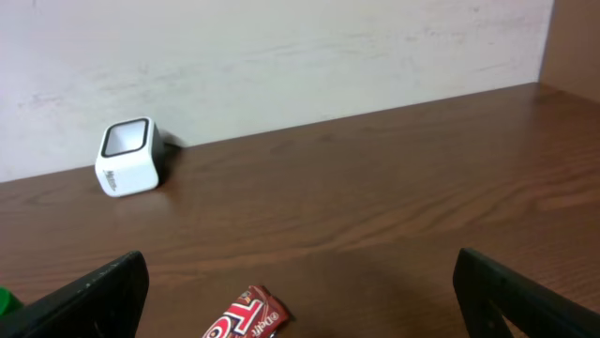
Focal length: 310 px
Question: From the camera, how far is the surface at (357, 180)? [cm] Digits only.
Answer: 42.2

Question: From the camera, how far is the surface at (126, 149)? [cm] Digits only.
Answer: 49.6

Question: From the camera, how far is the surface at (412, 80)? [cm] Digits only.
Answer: 60.3

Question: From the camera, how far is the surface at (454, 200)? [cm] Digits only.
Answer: 35.3

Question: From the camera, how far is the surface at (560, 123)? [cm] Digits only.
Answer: 46.1

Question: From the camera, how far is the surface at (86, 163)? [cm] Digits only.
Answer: 61.8

